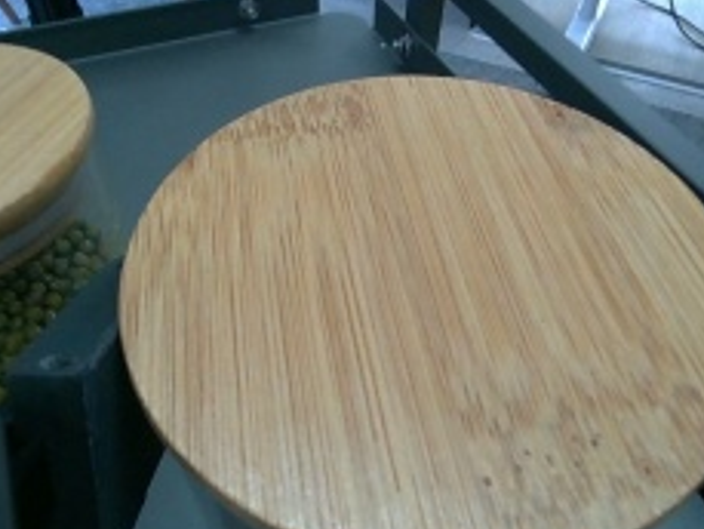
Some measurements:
| farther from lens, the surface at (385, 90) or the surface at (59, 284) | The surface at (59, 284). |
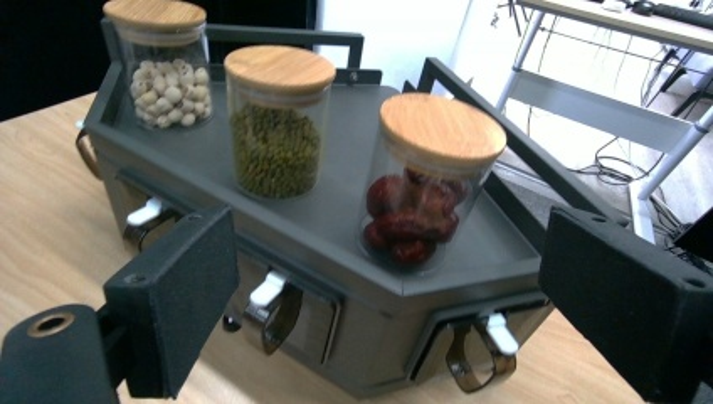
| farther from lens, the surface at (564, 54) or the surface at (59, 91) | The surface at (564, 54). |
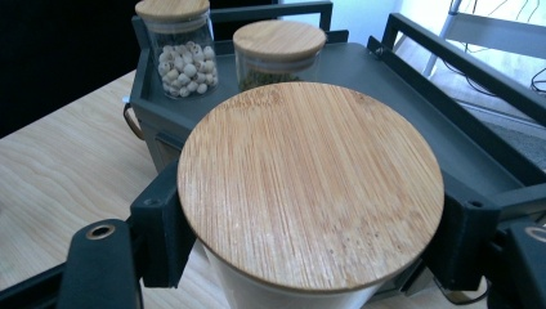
| farther from lens, the surface at (112, 213) or the surface at (49, 144) | The surface at (49, 144). |
